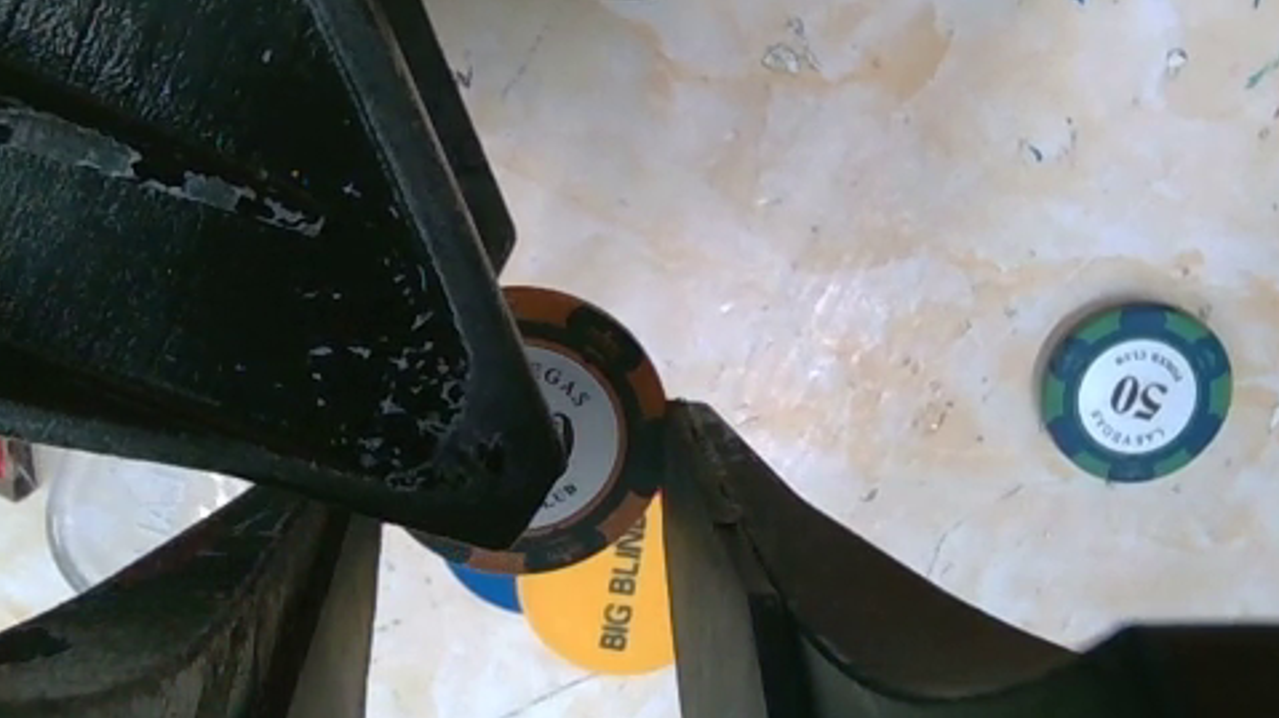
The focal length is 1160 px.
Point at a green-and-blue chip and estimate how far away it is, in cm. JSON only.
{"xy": [1136, 393], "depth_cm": 25.3}
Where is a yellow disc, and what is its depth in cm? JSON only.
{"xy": [594, 607], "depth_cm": 26.2}
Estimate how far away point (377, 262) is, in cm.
9.5
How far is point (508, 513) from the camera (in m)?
0.107
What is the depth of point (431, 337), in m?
0.098
